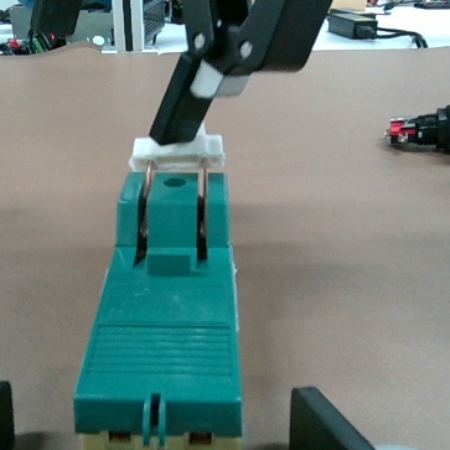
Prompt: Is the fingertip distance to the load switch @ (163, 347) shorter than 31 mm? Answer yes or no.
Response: No.

